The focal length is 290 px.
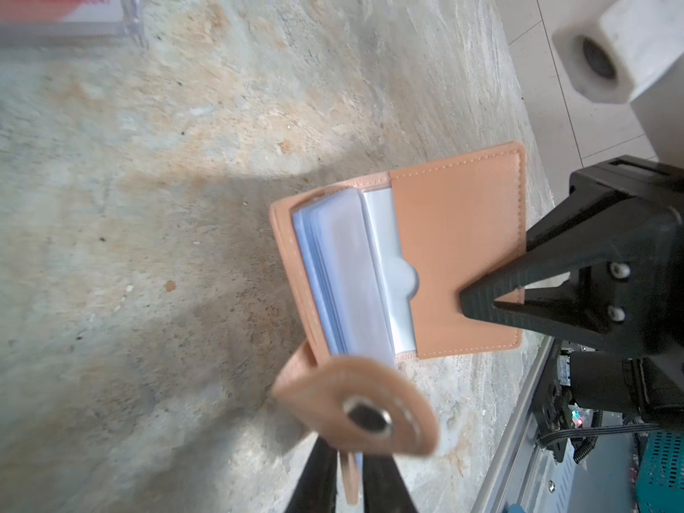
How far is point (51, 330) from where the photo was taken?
8.4cm

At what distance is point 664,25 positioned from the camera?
96mm

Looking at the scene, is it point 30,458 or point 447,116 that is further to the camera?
point 447,116

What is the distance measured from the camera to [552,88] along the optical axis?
1.705 ft

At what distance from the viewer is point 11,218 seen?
0.084 m

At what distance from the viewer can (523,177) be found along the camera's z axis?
0.118 meters

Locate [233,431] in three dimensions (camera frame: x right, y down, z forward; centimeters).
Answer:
(-4.1, 6.2, 10.8)

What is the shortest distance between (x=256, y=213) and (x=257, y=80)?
0.064 meters

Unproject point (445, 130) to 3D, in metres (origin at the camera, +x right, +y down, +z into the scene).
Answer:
(0.097, -0.110, 0.270)

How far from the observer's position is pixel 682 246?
0.349 ft

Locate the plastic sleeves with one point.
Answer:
[349, 275]

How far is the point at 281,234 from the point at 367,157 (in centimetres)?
11.5

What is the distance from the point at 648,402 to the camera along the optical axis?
0.273m

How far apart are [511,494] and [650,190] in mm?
237

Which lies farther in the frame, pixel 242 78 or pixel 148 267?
pixel 242 78

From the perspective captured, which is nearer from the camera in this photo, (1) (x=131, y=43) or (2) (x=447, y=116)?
(1) (x=131, y=43)

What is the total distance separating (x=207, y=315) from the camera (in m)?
0.110
